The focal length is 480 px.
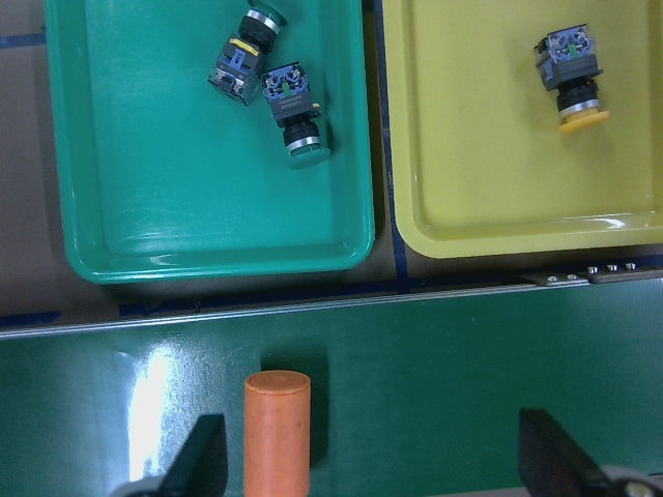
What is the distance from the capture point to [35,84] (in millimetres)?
402

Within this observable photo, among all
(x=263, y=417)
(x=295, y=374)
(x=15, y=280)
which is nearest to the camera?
(x=263, y=417)

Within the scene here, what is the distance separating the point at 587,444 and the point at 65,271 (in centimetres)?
44.5

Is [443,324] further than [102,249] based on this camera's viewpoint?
No

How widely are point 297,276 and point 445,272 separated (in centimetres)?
12.9

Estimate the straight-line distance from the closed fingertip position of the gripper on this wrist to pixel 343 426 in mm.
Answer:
212

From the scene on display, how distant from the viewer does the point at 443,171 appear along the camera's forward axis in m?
0.41

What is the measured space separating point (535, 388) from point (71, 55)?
448 mm

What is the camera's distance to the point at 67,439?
0.36m

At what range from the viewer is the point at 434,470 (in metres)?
0.36

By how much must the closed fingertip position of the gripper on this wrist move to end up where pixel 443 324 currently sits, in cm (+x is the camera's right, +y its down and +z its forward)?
(6.7, -0.2, 19.2)

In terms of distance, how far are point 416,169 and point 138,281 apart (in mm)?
249

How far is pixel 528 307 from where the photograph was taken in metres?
0.35

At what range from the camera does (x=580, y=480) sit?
4.30 inches

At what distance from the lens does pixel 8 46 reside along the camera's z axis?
0.40 meters

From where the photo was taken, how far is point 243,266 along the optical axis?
15.41 inches

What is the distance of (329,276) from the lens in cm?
41.7

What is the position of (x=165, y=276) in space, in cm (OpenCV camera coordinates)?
(-14.1, 2.6, 39.1)

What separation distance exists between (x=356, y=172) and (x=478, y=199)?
0.11 m

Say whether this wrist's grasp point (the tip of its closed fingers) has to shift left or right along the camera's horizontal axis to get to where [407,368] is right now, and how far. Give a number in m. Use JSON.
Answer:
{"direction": "right", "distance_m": 0.041}

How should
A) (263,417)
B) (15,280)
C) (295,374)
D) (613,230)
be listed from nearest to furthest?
(263,417) → (295,374) → (613,230) → (15,280)

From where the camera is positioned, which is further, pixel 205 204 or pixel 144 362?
pixel 205 204

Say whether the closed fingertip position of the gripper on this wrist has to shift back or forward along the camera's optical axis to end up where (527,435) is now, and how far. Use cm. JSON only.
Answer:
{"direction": "back", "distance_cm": 2.2}

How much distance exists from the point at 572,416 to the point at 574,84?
0.841ft

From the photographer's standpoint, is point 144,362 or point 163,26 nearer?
point 144,362

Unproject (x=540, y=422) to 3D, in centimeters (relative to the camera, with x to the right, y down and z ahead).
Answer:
(5.6, 4.9, 13.3)

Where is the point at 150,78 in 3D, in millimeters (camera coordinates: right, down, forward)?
(-157, -140, 402)
